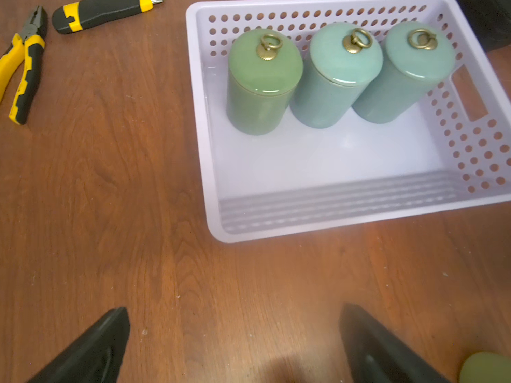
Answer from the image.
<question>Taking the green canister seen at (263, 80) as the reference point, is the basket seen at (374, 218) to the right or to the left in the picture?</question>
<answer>right</answer>
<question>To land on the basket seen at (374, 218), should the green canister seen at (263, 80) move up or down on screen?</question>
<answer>down</answer>
